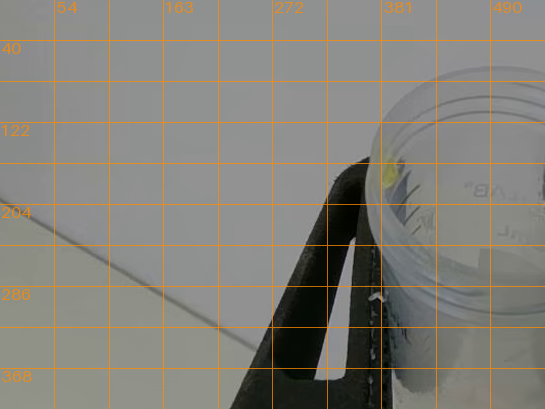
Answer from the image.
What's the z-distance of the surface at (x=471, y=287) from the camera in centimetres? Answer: About 11.1 centimeters
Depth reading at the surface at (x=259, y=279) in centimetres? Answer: About 39.3 centimeters
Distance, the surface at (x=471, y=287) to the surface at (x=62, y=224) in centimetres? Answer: About 39.1 centimeters
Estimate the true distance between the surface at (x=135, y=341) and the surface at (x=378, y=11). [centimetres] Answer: About 26.5 centimeters
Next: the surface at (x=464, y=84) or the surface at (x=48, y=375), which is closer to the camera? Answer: The surface at (x=464, y=84)
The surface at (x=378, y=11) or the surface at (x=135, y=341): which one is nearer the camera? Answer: The surface at (x=378, y=11)
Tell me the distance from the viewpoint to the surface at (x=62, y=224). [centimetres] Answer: About 46.6 centimeters
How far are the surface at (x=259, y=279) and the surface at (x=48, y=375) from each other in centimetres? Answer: About 12.8 centimeters
